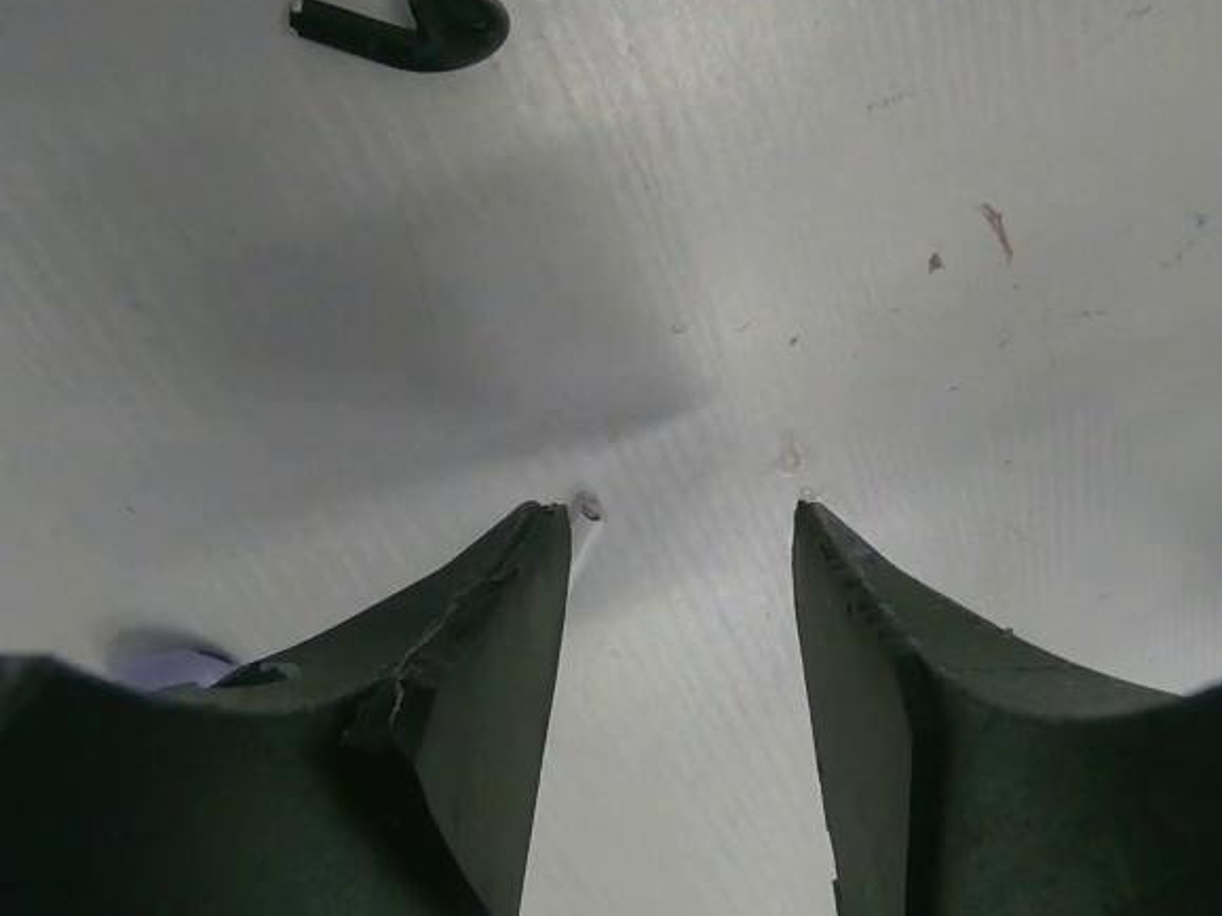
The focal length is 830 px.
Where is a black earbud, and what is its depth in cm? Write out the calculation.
Pixel: (461, 24)
Edges: (290, 23), (509, 23)
Size in the image = 509 − 290 = 219 px
Real size ≈ 3.3 cm
Depth = focal length × real size / size in the image = 830 × 3.3 / 219 = 12.5 cm
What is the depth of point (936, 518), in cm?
20.9
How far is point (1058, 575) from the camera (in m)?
0.231
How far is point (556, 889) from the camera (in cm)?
22.4
